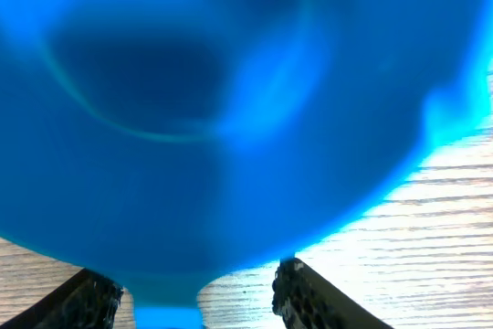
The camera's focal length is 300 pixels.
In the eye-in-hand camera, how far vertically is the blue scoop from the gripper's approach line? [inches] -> 1.9 in up
